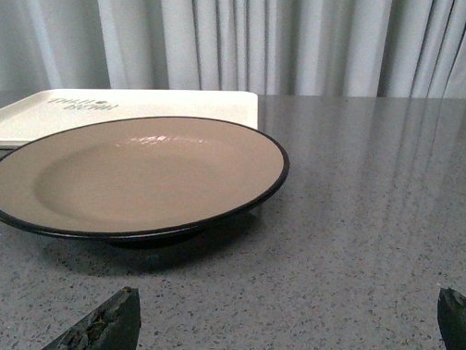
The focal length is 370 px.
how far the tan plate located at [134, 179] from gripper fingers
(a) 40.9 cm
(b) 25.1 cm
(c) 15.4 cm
(b)
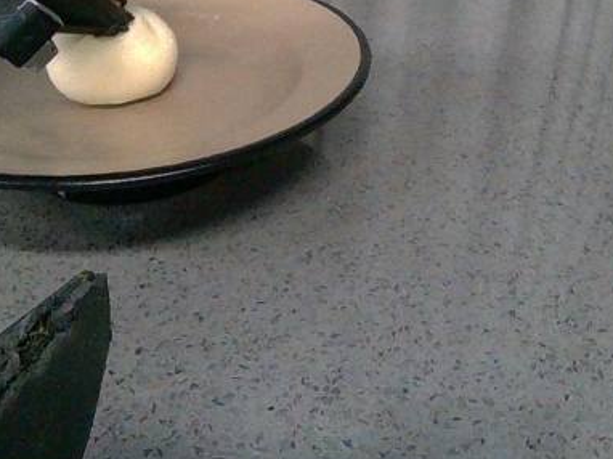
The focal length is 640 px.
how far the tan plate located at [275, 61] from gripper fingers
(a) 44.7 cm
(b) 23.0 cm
(b)
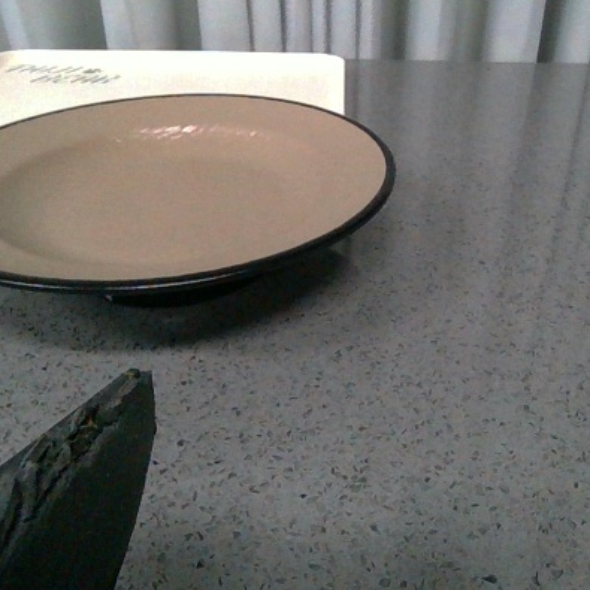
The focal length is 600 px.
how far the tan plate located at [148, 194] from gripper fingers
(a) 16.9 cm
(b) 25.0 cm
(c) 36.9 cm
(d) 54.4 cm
(b)
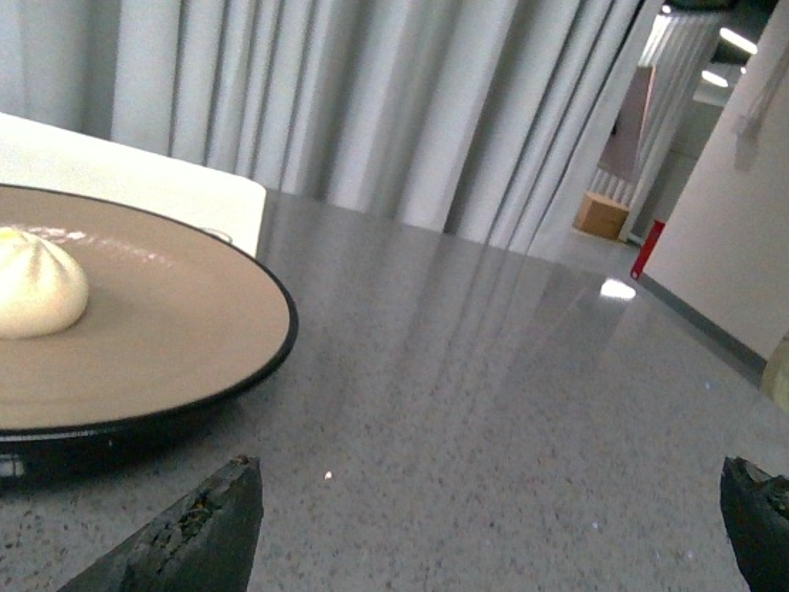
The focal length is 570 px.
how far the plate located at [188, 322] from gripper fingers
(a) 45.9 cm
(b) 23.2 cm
(b)
